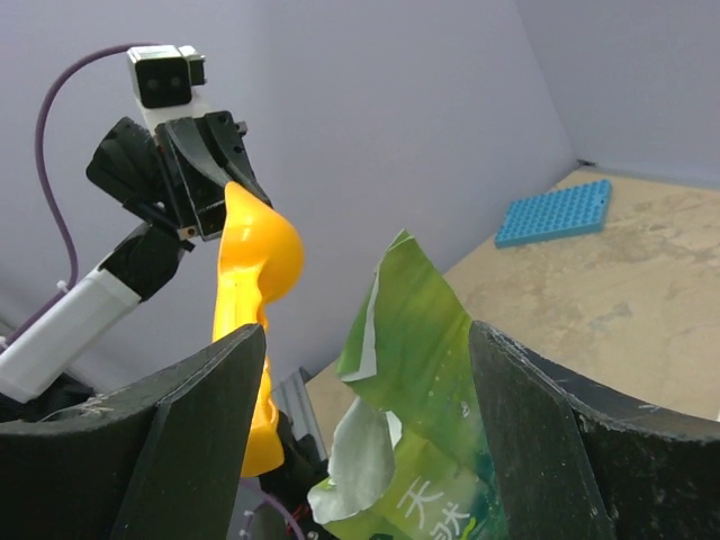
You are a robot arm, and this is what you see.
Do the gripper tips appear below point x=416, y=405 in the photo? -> No.
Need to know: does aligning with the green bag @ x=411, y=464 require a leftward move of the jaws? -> No.
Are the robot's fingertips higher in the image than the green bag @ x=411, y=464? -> Yes.
